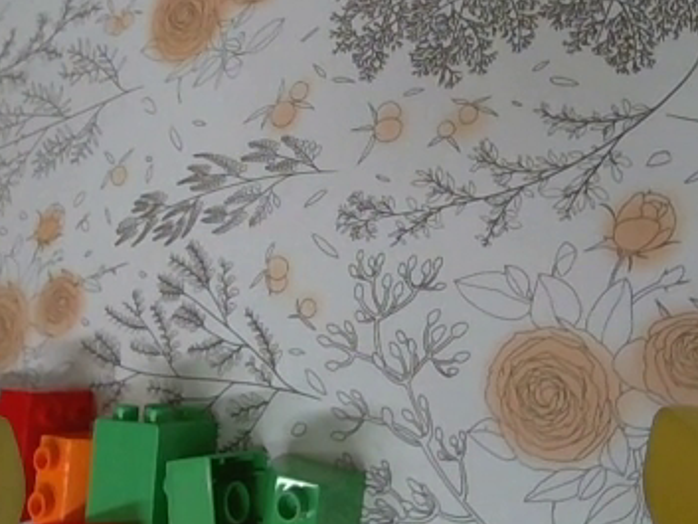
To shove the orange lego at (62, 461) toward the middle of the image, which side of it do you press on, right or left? left
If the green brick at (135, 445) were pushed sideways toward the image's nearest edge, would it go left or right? left
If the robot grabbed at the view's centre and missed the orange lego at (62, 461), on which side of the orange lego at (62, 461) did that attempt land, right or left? right
